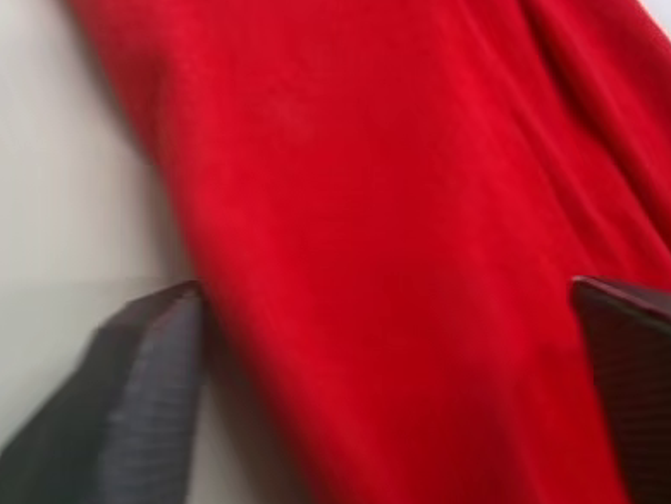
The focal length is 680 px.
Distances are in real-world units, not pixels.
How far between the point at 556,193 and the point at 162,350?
0.104m

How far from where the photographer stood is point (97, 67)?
122 millimetres

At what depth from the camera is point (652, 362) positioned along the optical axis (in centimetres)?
7.8

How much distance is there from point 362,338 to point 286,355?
0.015m

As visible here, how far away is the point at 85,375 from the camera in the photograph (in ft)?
0.227

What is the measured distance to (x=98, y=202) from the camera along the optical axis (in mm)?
109

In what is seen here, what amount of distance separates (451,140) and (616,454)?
7.1 centimetres

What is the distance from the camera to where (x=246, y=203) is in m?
0.104

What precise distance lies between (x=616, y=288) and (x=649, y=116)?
0.102 meters

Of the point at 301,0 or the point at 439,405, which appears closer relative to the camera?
the point at 439,405

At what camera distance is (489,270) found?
0.397 feet

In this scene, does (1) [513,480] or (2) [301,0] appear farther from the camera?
(2) [301,0]

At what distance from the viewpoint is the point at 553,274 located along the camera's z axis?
0.434 feet

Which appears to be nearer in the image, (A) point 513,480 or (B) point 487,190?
(A) point 513,480

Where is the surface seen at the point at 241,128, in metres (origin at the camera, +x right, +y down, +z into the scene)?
(-0.016, -0.021, 0.113)

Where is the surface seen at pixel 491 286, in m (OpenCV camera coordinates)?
(0.027, 0.006, 0.119)

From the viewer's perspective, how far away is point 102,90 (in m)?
0.120

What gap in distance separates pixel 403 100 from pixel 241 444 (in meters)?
0.077

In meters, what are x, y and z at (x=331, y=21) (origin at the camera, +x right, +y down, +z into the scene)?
(-0.001, -0.048, 0.142)

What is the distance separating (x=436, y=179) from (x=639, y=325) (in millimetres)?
55

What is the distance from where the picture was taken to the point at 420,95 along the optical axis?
0.140 m
